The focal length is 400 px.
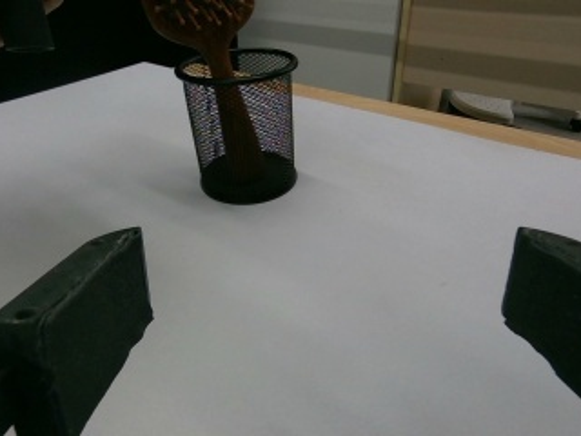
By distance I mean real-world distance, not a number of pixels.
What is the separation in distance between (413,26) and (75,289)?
5.044 ft

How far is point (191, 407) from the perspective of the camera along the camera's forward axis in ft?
0.595

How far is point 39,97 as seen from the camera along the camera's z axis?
1.795 ft

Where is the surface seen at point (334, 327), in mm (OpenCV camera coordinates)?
(24, 60, 215)

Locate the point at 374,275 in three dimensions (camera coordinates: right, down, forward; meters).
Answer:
(0.053, 0.036, 0.248)

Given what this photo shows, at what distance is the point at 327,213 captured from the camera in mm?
303

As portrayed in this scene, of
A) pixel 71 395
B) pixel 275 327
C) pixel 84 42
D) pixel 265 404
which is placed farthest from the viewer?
pixel 84 42

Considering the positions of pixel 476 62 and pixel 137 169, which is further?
pixel 476 62

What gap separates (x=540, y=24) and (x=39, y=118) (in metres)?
1.315

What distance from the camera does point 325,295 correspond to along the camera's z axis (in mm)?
235

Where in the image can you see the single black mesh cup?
[240, 128]

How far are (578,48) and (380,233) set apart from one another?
4.077 feet

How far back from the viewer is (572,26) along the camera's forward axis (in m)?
1.106

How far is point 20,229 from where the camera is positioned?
0.295m

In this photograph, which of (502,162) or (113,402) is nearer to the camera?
(113,402)

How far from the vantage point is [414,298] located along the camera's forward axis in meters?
0.230

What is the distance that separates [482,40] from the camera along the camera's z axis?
4.136ft

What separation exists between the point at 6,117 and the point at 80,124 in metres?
0.113
